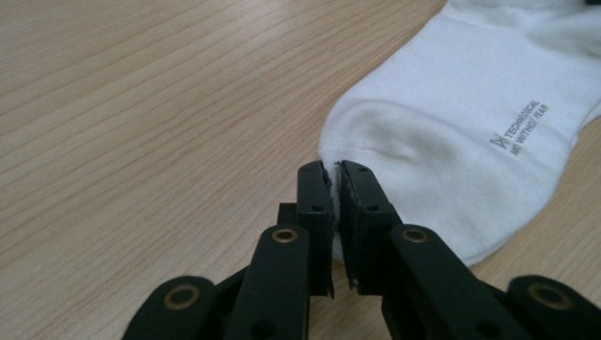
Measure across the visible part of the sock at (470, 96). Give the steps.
True size ≈ 7.9 cm
Edge pixels: (396, 52), (567, 155)
Size in the image = √((567 − 396)² + (155 − 52)²) = 200 px
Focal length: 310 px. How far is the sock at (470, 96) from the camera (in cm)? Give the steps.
Distance from the camera = focal length × true size / size in the image = 310 × 7.9 / 200 = 12.2 cm
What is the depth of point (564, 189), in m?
0.120
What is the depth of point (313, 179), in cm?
8.9
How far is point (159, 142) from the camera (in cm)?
12.8
